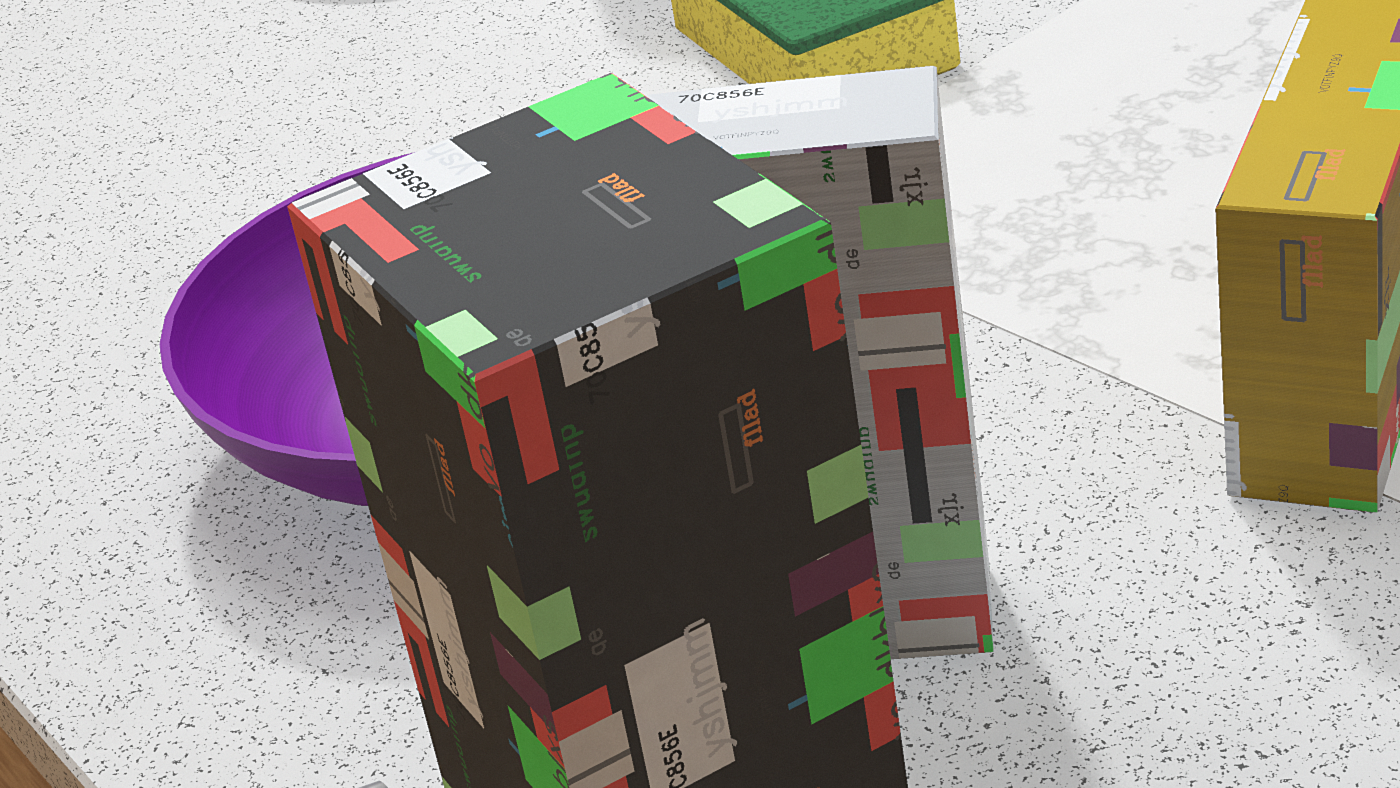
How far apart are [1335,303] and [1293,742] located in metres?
0.115

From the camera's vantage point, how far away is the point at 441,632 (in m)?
0.521

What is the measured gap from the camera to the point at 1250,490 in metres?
0.730

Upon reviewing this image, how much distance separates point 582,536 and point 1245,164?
0.299 metres

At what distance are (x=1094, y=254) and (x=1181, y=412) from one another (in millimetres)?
91

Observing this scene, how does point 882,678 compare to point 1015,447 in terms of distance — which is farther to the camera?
point 1015,447

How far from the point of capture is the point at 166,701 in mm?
730

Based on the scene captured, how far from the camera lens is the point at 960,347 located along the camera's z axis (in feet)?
2.104

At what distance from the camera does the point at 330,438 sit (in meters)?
0.815

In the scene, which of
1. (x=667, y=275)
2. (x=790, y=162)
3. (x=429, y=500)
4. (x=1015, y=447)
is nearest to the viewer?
(x=667, y=275)

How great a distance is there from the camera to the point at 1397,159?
689mm

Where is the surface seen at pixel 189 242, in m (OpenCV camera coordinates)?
(-0.181, -0.054, 0.940)

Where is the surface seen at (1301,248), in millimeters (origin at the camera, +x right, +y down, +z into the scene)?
(154, -37, 679)

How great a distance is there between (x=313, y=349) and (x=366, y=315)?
375 mm

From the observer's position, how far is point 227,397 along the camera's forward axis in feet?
2.651

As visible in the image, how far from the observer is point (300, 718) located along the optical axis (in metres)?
0.715

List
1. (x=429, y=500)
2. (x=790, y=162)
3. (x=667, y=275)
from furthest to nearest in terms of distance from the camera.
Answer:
(x=790, y=162) → (x=429, y=500) → (x=667, y=275)

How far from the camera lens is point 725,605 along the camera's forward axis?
0.486 m

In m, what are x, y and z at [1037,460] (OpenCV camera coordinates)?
(0.097, 0.019, 0.762)

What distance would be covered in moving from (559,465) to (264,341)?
403 millimetres

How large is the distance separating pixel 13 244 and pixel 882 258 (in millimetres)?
439

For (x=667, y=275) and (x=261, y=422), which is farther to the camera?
(x=261, y=422)

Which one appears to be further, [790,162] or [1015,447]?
[1015,447]
